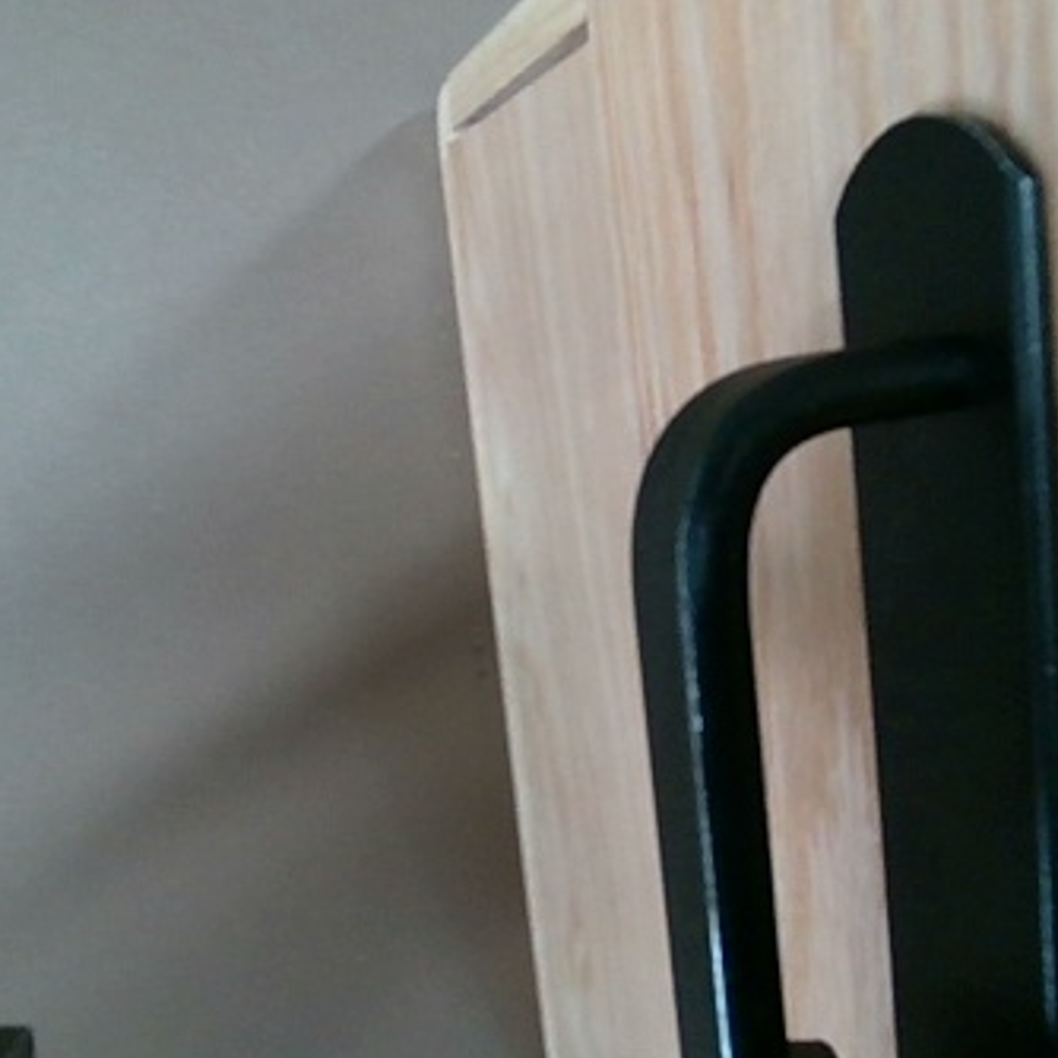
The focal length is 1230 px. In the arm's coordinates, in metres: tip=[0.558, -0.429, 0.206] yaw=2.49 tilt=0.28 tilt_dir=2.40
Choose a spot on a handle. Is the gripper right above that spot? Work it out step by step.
Handle: pixel (711, 863)
Going straight down, the gripper lands at: (237, 658)
Error right in the picture ≈ 0.024 m
Error up in the picture ≈ 0.032 m (as if seen from straight overhead; perspective puts the point's pixel below the landing spot)
Picture right, in the arm's axes = (cos(yaw), sin(yaw)) = (cos(2.49), sin(2.49)) = (-0.795, 0.606)
Picture up, in the arm's axes = (-sin(yaw), cos(yaw)) = (-0.606, -0.795)
Move = error right × picture right + error up × picture up = 0.024 × (-0.795, 0.606) + 0.032 × (-0.606, -0.795) = (-0.038, -0.011) m
Goal = tip + move = (0.558, -0.429) + (-0.038, -0.011) = (0.520, -0.440) m
Distance to move = √((-0.038)² + (-0.011)²) = 0.040 m
Lined up (within 0.02 m)? 0.040 ≥ 0.02, so no
